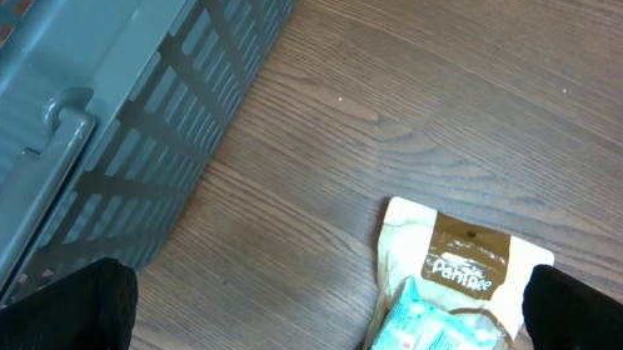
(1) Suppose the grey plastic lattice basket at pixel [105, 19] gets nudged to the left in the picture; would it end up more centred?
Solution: no
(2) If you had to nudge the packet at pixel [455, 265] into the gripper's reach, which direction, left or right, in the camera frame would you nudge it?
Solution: left
